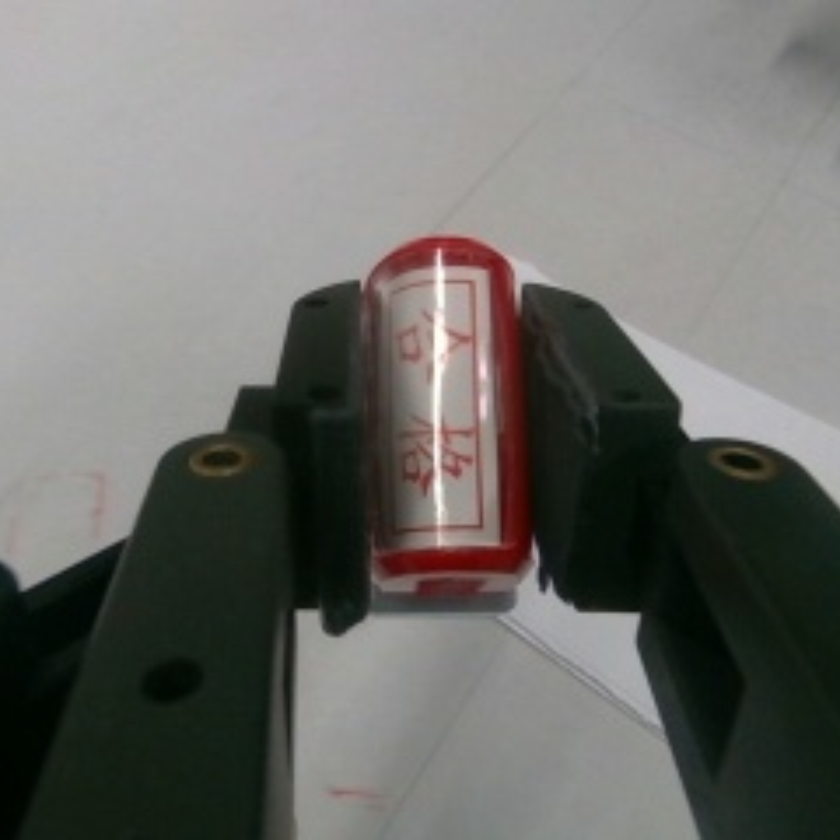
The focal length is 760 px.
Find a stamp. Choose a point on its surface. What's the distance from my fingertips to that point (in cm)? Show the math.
Where the fingertips would meet: at (422, 387), depth ~ 10.8 cm
Stamp: at (446, 421), depth ~ 10.2 cm
Forward = object depth - fingertip depth = 10.2 - 10.8 = -0.6 cm
Right of the fingertips ~ 0.3 cm
Down from the fingertips ~ 0.5 cm
Straight-line distance = sqrt(forward**2 + right**2 + down**2) = sqrt((-0.6)**2 + 0.3**2 + 0.5**2) = 0.8 cm
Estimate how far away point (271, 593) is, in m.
0.06
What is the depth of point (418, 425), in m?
0.10
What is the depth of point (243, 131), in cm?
29.0
